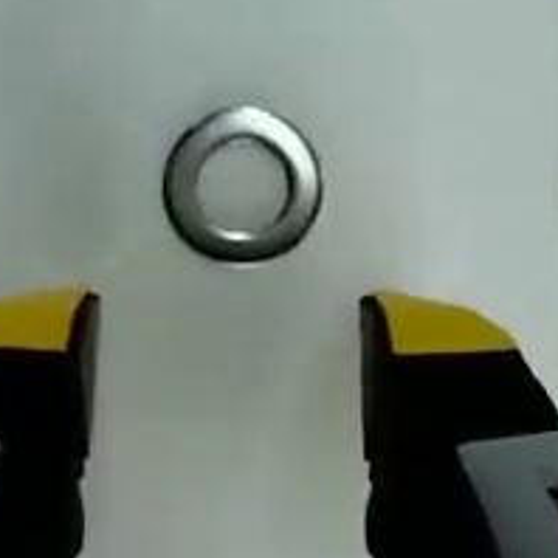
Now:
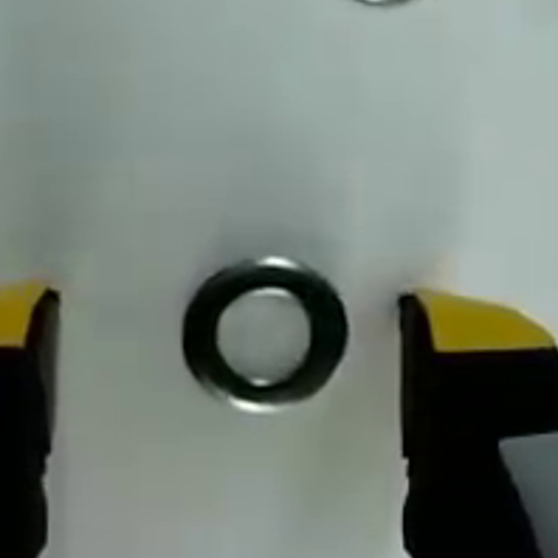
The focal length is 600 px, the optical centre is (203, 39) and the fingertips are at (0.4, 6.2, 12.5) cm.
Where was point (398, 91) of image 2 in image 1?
out of view
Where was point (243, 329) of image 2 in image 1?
[219, 180]
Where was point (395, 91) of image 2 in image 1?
out of view
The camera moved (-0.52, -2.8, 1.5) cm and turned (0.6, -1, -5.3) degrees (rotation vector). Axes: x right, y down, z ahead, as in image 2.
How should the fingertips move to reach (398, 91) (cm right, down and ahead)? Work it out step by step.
Same point in image 1: out of view, so can't triangulate
Depth ≈ 13.1 cm
Right of the camera ≈ 4.4 cm
Down from the camera ≈ 1.2 cm
From the fingertips = (right, down, depth) - fingertips = (4.4, 1.2, 13.1) - (0.4, 6.2, 12.5) = (4.0, -5.0, 0.6) cm
Is that point where the fingertips would close? no
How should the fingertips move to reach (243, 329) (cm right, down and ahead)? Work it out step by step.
Same point in image 1: (219, 180)
Lens distortion: too large to triangulate
Depth ≈ 12.0 cm
Right of the camera ≈ 0.9 cm
Down from the camera ≈ 6.3 cm
From the fingertips = (right, down, depth) - fingertips = (0.9, 6.3, 12.0) - (0.4, 6.2, 12.5) = (0.5, 0.1, -0.5) cm
Is that point where the fingertips would close? yes
